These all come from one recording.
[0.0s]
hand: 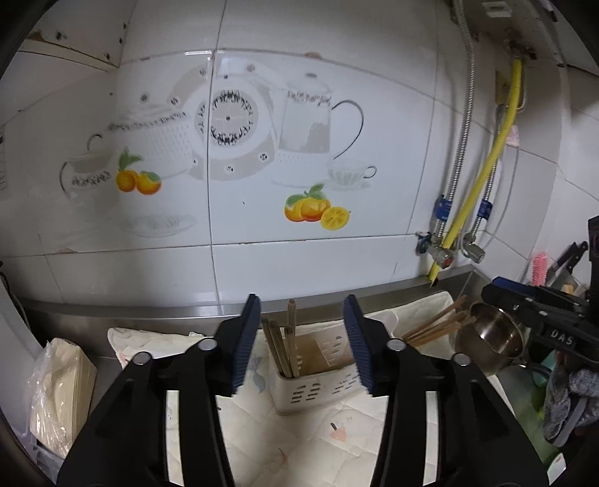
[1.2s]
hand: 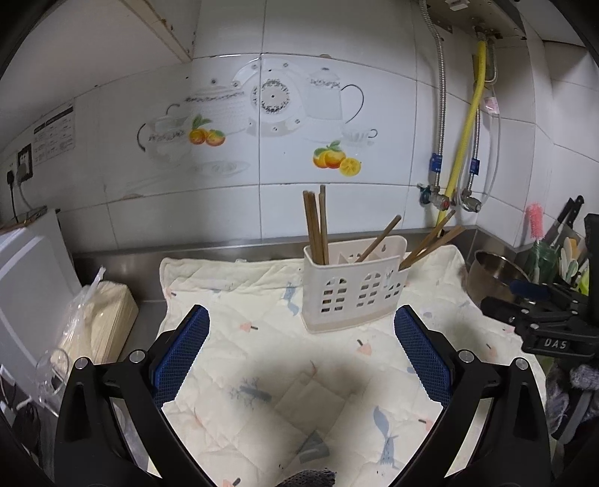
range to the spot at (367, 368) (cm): 31
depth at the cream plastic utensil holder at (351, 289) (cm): 35
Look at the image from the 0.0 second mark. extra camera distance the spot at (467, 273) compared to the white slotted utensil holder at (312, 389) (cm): 26
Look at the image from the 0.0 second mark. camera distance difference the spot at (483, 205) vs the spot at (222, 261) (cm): 6
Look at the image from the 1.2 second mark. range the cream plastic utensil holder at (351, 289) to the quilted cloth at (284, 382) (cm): 18
